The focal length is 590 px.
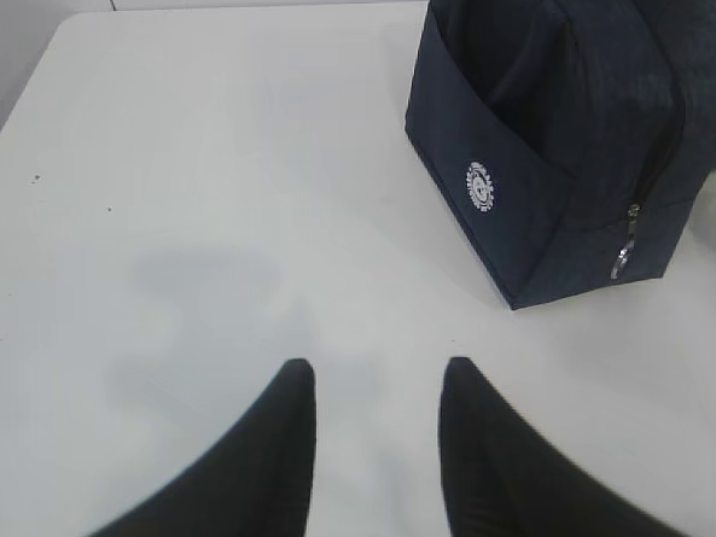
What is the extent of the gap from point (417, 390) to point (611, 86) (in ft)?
0.675

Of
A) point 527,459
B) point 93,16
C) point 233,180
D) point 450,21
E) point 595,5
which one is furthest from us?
point 93,16

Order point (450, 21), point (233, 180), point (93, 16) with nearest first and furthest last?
1. point (450, 21)
2. point (233, 180)
3. point (93, 16)

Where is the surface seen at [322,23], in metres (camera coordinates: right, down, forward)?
(-0.037, -0.259, 0.619)

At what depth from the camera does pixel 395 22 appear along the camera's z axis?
61.7cm

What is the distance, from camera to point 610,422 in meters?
0.358

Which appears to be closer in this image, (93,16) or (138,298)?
(138,298)

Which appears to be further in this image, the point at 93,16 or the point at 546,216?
the point at 93,16

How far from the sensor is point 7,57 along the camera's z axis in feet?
2.089

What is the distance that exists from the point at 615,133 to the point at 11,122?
1.651 ft

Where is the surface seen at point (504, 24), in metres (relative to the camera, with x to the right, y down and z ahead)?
(0.085, -0.142, 0.341)

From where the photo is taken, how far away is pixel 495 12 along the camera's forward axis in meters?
0.347

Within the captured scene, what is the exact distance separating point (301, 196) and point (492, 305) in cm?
17.4

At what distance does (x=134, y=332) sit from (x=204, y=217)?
0.106 metres

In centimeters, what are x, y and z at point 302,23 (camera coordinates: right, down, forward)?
(-5.9, -25.9, 62.1)

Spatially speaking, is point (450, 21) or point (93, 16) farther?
point (93, 16)

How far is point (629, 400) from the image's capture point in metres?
0.366

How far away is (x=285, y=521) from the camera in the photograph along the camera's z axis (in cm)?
8.9

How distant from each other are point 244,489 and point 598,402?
33.7 cm

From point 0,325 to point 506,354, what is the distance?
1.111ft

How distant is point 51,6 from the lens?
2.018 feet

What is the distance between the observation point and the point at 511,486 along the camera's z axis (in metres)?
0.076

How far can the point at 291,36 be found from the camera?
0.606 metres
